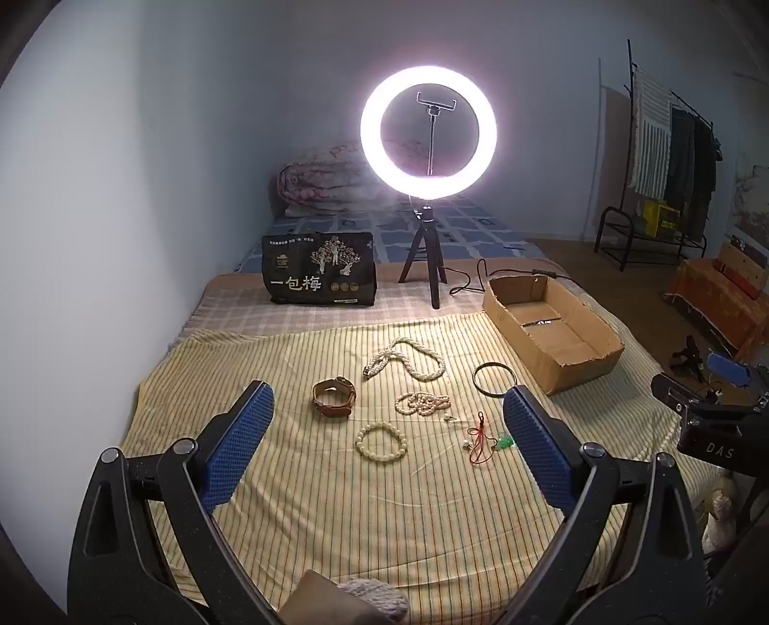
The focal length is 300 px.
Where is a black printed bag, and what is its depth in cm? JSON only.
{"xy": [311, 268], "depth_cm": 57.7}
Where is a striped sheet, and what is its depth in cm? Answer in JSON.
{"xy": [455, 532], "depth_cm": 23.2}
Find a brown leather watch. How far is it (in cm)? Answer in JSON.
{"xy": [340, 385], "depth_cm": 40.1}
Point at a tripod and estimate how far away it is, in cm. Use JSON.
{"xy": [431, 252], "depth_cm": 58.8}
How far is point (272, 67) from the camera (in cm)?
100.4
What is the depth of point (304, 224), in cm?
115.1
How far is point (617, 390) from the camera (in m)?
0.36
